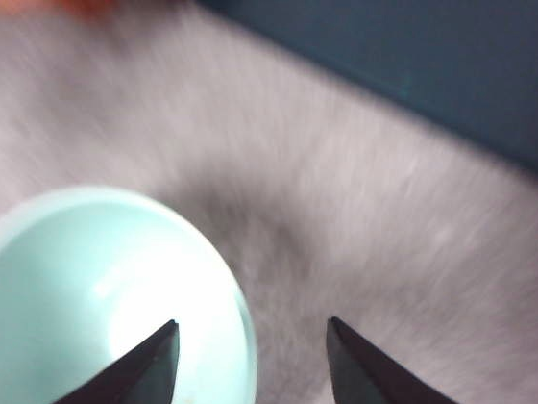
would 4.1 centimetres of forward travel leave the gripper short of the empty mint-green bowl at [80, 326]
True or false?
true
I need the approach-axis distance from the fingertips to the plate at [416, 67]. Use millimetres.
96 millimetres
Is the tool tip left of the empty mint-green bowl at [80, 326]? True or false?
false
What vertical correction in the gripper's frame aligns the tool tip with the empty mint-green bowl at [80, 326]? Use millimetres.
down: 46 millimetres
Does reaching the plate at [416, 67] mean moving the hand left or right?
right
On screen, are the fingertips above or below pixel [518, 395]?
above
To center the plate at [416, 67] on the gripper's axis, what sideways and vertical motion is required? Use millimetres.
right: 71 millimetres, then up: 69 millimetres
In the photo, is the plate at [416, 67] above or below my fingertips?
above
